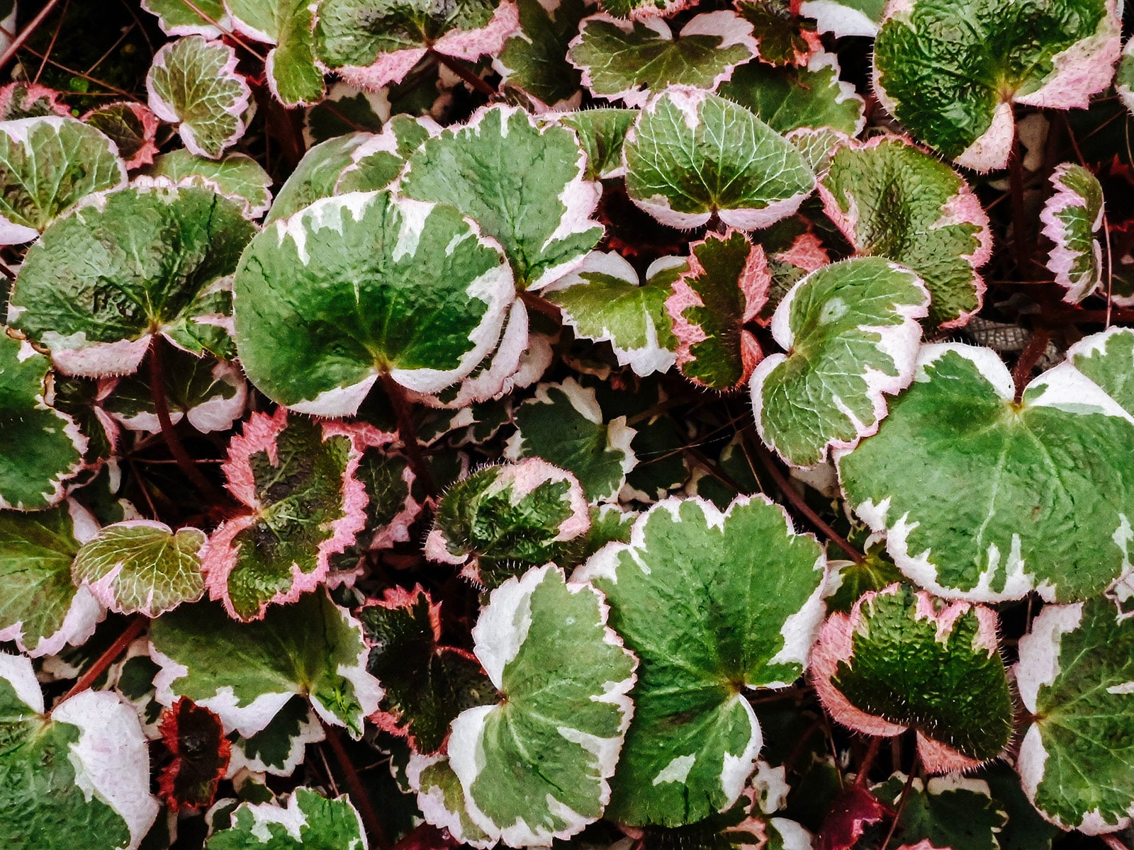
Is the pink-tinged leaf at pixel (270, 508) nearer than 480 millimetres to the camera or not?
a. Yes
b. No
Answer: a.
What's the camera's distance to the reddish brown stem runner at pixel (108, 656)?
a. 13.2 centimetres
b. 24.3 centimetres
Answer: b.
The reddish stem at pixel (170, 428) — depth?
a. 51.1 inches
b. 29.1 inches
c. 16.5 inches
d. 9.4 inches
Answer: d.
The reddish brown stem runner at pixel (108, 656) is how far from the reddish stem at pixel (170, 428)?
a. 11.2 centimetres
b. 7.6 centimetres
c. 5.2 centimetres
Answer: c.
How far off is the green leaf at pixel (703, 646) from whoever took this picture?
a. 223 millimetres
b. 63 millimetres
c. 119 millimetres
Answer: a.
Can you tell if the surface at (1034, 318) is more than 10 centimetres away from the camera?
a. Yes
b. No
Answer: a.
